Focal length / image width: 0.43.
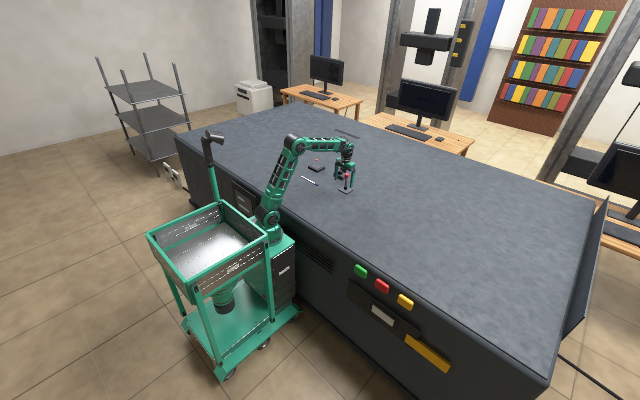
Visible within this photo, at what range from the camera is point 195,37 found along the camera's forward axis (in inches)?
212.87

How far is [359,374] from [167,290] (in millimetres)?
1674

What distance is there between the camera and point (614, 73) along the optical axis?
2.622m

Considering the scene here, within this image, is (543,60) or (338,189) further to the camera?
(543,60)

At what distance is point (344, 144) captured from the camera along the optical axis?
1.767 m

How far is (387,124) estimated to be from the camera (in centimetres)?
352.5

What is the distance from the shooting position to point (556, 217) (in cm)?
196.1

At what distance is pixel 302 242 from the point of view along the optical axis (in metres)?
1.926

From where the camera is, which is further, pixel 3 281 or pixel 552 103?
pixel 552 103

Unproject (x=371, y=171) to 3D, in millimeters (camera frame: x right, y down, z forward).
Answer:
(433, -240, 2403)

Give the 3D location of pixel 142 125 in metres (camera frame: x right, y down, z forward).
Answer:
(-2.125, -0.892, 3.422)

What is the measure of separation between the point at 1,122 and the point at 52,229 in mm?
2487

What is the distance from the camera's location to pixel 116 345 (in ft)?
6.638

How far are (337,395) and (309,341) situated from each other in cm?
39.2

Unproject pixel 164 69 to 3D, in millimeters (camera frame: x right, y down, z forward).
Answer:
(-2859, -2399, 5255)

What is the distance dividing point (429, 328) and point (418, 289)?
0.652ft

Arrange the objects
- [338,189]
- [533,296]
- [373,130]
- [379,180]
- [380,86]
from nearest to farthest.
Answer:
[533,296] < [338,189] < [379,180] < [373,130] < [380,86]

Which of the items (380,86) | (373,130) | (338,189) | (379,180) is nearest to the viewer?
(338,189)

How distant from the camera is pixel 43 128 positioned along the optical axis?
4398mm

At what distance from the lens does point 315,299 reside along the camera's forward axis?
85.74 inches

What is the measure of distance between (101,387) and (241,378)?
0.871 m

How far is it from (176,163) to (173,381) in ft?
10.155

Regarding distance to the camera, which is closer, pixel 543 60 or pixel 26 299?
pixel 26 299
